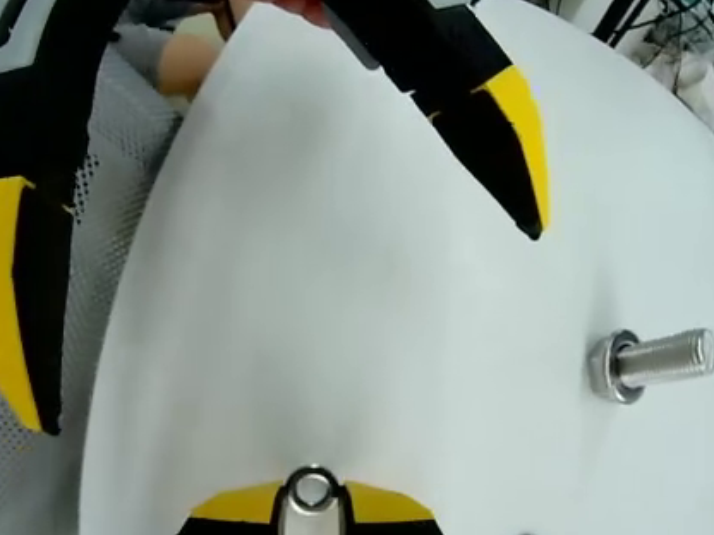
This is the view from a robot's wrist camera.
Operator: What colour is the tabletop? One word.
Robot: White
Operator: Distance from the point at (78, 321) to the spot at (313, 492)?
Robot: 12.4cm
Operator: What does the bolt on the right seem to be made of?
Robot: Shiny metal
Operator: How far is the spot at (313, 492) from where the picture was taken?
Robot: 11.2cm
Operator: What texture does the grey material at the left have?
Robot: It has a mesh texture with many small holes.
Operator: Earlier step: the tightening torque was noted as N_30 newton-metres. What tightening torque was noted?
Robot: N_30 newton-metres
